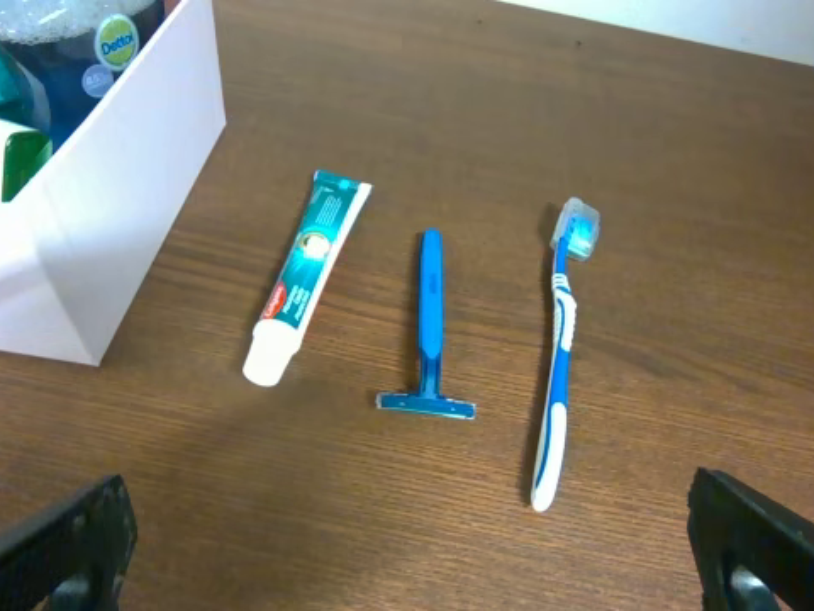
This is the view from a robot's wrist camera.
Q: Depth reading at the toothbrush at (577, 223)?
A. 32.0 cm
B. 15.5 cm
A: A
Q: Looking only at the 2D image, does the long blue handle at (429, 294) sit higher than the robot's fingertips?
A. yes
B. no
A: A
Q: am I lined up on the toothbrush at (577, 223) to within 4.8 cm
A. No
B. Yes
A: A
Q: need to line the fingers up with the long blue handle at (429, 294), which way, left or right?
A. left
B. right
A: B
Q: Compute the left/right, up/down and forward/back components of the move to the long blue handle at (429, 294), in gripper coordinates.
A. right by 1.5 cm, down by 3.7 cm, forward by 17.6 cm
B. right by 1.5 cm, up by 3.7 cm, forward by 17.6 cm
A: A
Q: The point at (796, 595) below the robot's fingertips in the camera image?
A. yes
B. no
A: A
